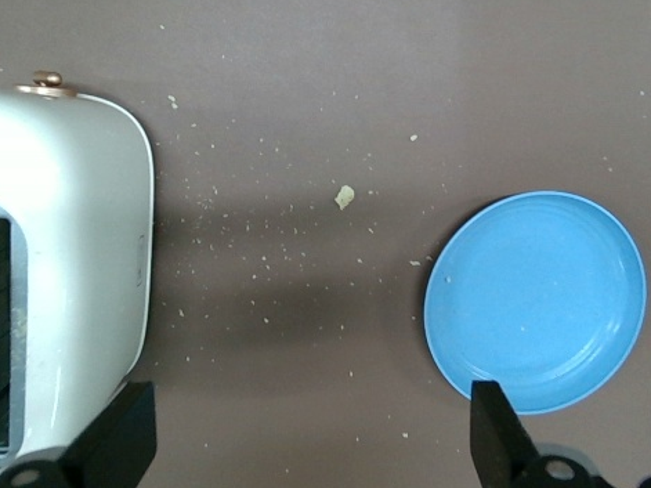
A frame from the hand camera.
**wrist view, how much up or down to line the jaws with the toaster in centimeters?**
Measured in the wrist cam image, the toaster's vertical distance from the end effector's aim line is 5.9 centimetres up.

**Ignoring left-right and up-down, how far ahead of the fingers along the gripper's axis is the toaster in centimeters?**
The along-axis distance from the fingertips to the toaster works out to 10.6 centimetres.

**sideways move needed to align with the toaster in centimeters?**
Centering the tool tip on the toaster calls for a sideways translation of 14.9 centimetres left.

**Along the gripper's pointing direction, would the blue plate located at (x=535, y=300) lie beyond a 10 centimetres advance? True or false?**
true

**how much do we shift the wrist sideways to center the fingers on the blue plate
Report lengths in centimeters.**
Lining my fingers up with the blue plate takes a sideways move of 17.5 centimetres right.

